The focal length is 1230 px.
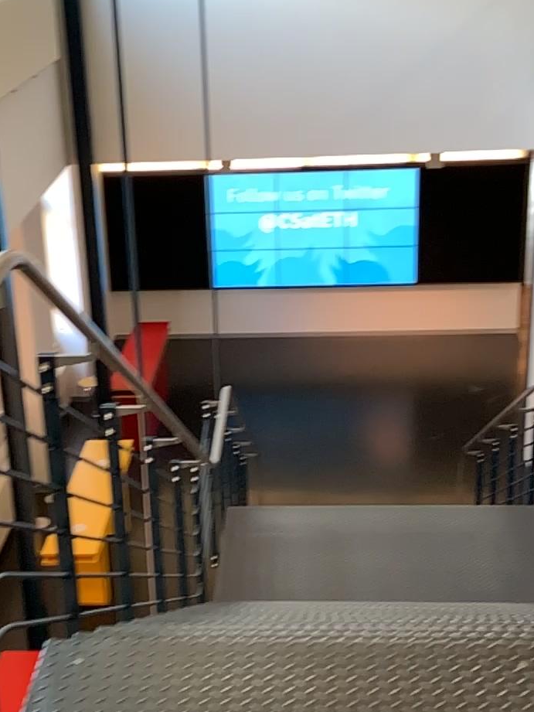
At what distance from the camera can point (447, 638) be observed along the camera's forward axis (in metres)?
2.90

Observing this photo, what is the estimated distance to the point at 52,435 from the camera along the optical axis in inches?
132

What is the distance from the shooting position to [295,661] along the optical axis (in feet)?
9.03

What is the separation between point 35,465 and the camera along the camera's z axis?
3220 mm

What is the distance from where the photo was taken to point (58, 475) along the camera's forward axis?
3409 mm

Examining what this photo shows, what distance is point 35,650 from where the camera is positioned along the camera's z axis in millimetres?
2942
